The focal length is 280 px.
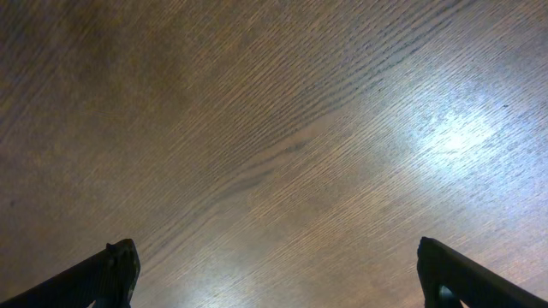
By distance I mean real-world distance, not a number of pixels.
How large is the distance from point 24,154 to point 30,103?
4.9 cm

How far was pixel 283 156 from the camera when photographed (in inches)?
9.25

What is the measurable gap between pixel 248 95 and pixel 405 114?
4.92 inches

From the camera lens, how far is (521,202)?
0.26m

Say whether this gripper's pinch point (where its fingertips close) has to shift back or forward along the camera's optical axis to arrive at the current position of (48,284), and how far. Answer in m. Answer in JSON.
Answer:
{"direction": "back", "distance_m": 0.028}

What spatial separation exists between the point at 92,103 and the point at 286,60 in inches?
6.06

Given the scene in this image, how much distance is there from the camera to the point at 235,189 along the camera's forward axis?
0.812 ft

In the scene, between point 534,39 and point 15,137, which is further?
point 15,137

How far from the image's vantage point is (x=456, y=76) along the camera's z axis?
0.21 metres

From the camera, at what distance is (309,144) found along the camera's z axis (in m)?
0.23

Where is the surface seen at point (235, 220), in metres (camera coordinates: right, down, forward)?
(-0.033, 0.063, 0.261)

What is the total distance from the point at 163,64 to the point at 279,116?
0.10 metres

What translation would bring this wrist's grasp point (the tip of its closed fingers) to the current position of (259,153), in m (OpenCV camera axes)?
(-0.010, -0.034, 0.139)

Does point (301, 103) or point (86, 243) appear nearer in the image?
point (301, 103)

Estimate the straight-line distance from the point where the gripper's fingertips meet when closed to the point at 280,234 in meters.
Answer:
0.18

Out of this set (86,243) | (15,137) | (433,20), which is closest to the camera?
(433,20)

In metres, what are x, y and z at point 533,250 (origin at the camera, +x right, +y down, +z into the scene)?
(0.264, 0.098, 0.278)

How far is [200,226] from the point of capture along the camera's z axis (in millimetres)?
264

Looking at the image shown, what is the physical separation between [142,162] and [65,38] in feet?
0.35

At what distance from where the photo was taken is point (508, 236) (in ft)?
0.89

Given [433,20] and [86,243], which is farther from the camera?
[86,243]

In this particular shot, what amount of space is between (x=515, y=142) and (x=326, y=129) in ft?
0.53

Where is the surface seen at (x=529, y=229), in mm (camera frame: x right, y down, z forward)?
(251, 75, 268)

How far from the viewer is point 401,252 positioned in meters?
0.28

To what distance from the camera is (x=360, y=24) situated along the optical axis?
0.19 m

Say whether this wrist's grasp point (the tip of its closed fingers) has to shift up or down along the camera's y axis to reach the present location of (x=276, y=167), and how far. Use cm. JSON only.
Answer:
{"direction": "up", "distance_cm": 2.3}

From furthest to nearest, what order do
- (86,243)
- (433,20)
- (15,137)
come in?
(86,243) → (15,137) → (433,20)
